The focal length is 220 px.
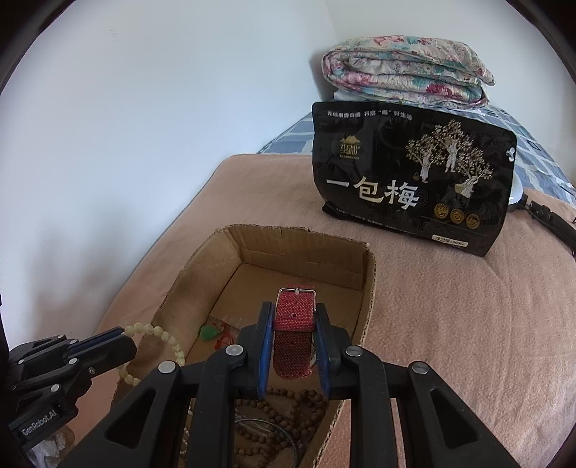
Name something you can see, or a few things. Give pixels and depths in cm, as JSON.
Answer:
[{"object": "folded floral quilt", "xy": [407, 76], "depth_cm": 58.7}]

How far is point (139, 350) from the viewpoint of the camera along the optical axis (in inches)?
6.24

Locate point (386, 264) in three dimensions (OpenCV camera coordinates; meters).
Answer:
(0.107, 0.016, 0.227)

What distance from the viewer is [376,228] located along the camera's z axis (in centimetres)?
26.4

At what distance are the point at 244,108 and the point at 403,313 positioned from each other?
0.585 m

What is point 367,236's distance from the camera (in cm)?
26.0

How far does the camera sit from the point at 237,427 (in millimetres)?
144

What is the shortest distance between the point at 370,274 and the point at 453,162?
148 mm

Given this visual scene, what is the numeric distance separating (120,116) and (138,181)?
0.133 metres

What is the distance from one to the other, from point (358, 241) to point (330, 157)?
0.410 feet

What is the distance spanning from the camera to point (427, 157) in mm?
180

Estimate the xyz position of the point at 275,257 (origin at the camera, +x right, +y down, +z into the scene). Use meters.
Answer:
(-0.015, 0.008, 0.238)

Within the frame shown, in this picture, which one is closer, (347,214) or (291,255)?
(291,255)

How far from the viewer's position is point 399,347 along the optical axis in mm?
166

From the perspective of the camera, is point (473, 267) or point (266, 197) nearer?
point (473, 267)

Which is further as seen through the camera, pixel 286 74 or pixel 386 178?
pixel 286 74

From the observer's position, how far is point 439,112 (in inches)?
5.63

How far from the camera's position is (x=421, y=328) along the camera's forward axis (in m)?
0.170
